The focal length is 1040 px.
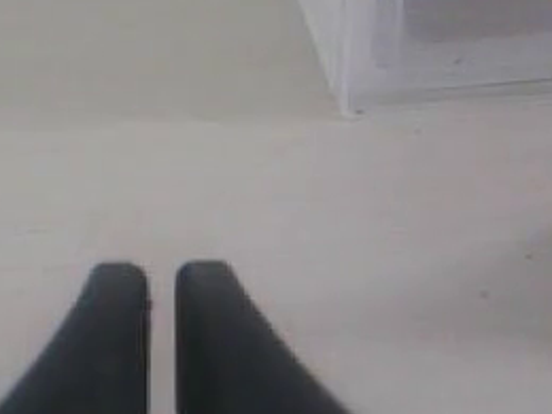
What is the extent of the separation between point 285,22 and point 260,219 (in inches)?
6.39

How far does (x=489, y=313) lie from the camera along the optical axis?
1.258 ft

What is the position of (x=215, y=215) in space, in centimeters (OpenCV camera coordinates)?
(-2.4, 0.3, 42.2)

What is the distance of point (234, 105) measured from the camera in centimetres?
48.4

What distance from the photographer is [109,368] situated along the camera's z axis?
0.091m

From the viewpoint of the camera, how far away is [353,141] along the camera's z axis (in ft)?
1.518

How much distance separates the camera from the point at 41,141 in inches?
18.10

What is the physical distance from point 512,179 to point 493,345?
0.313 feet

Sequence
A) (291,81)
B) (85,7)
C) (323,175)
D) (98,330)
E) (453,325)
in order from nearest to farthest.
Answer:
(98,330) < (453,325) < (323,175) < (291,81) < (85,7)

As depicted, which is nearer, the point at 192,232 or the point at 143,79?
the point at 192,232

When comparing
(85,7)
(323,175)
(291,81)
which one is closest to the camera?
(323,175)

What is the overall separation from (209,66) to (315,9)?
5.9 cm

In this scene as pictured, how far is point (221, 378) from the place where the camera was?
0.090m

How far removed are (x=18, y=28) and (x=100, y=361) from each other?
18.75 inches

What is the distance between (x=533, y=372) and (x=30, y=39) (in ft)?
0.999

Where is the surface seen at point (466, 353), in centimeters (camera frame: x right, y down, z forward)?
(6.3, 4.8, 36.9)

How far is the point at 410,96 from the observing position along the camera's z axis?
1.584ft

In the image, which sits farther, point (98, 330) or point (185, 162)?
point (185, 162)

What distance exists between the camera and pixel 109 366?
9.1cm

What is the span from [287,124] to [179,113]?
5.0 cm

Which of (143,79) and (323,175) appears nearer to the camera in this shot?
(323,175)

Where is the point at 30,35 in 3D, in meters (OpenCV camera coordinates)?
(-0.128, -0.090, 0.534)

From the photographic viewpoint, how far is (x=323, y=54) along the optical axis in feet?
1.649
